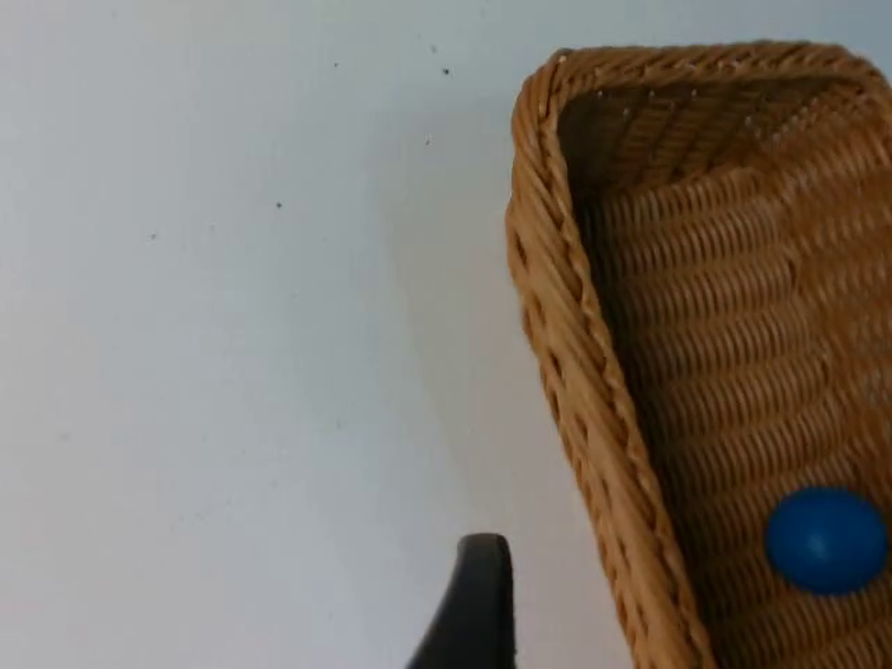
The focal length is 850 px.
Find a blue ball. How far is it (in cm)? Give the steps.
Position in the image: (825, 537)
Edges: (827, 488), (827, 594)
Apparent span = 594 - 488 = 106 px
True span: about 4.1 cm
Distance from the camera = focal length * true span / apparent span = 850 * 4.1 / 106 = 32.9 cm
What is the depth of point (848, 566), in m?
0.33
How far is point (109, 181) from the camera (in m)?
0.29
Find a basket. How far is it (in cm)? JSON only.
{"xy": [701, 205], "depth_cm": 38.2}
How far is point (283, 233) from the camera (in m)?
0.31
